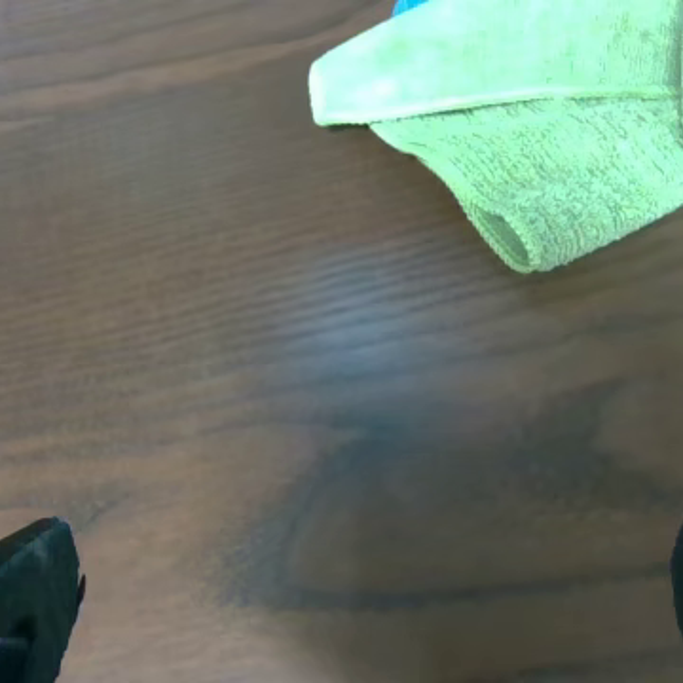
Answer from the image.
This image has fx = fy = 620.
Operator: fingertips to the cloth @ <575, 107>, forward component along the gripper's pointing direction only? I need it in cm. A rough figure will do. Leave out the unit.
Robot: 17
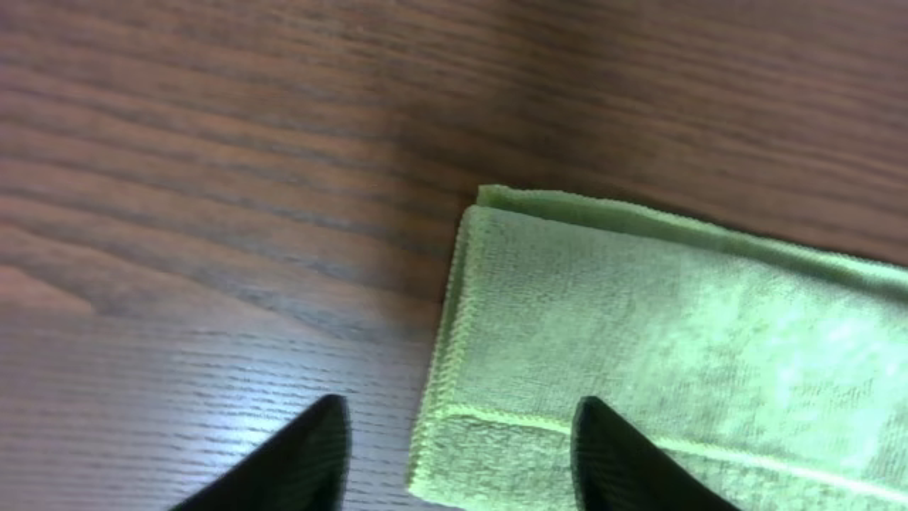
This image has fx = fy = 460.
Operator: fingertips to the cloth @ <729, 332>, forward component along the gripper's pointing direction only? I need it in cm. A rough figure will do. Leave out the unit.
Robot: 8
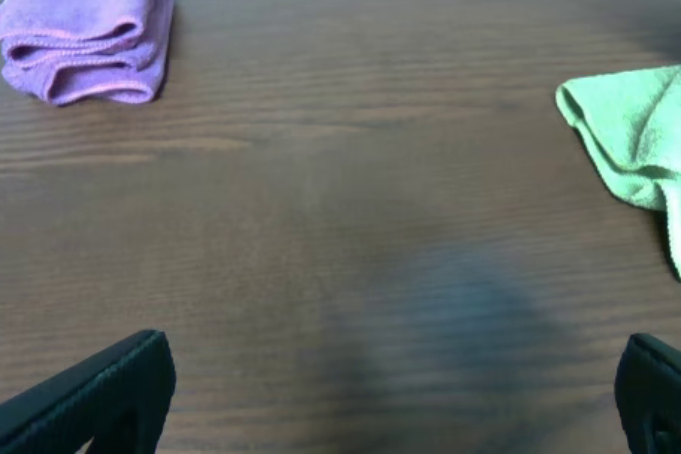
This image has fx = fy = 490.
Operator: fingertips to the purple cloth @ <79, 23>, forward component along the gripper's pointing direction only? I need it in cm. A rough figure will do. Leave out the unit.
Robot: 28
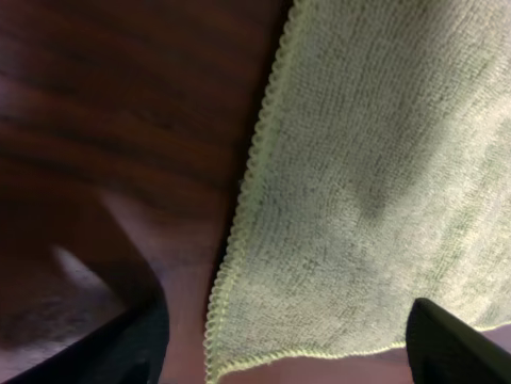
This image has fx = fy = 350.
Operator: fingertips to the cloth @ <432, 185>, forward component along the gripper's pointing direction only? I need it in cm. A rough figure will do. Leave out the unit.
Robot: 5
